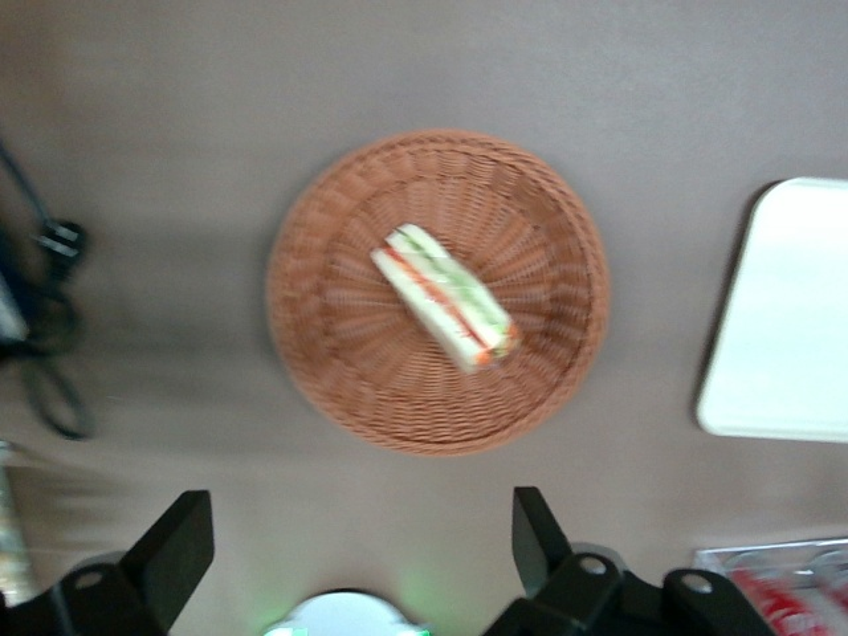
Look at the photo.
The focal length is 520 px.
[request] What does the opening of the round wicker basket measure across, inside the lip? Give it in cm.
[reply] 28 cm
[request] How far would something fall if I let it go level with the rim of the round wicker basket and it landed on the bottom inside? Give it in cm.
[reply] 5 cm
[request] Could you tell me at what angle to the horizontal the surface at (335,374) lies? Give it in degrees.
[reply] 54 deg
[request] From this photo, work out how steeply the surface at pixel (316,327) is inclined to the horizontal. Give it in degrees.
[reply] 52 deg
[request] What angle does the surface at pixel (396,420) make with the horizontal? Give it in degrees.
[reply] 60 deg
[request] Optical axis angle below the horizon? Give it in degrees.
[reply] 71 deg
